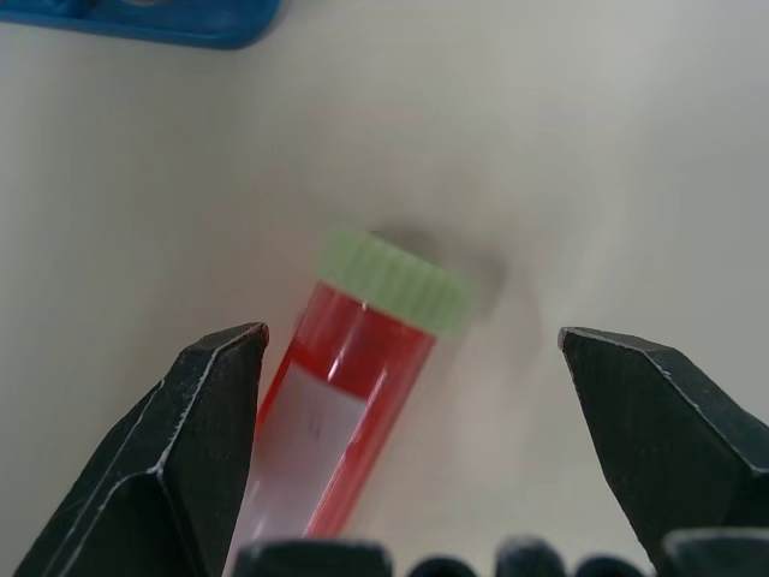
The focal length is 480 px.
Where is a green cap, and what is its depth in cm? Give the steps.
Pixel: (362, 265)
Edge pixels: (324, 248), (464, 314)
Apparent span = √((464 - 324)² + (314 - 248)²) = 155 px
Real span ≈ 3.6 cm
Depth = focal length · real span / apparent span = 480 · 3.6 / 155 = 11.1 cm
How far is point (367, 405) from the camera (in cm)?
10.1
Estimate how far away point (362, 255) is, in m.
0.10
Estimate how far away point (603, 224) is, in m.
0.12
